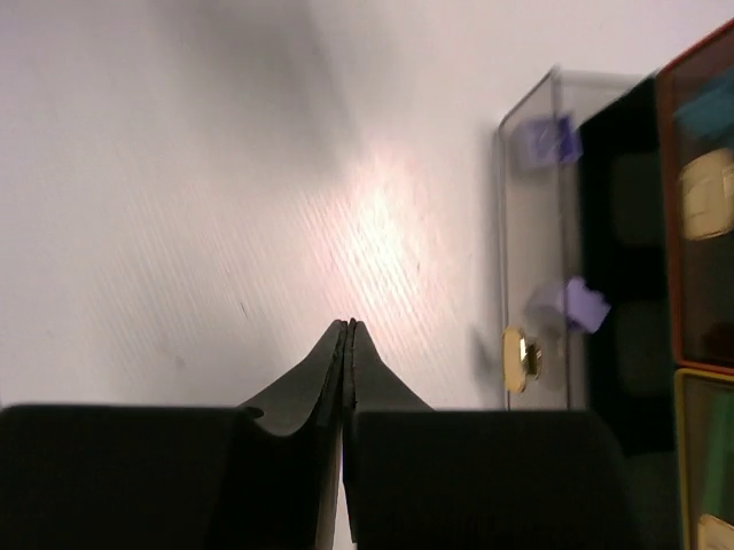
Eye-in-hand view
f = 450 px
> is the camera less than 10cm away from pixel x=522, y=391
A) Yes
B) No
B)
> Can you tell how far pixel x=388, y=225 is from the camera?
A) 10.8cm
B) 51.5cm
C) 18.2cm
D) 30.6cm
D)
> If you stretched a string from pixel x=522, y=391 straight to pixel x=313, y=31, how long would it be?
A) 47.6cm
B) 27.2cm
B)
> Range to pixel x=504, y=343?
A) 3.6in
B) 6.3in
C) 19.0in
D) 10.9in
D)
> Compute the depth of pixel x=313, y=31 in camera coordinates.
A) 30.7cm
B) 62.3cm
A)
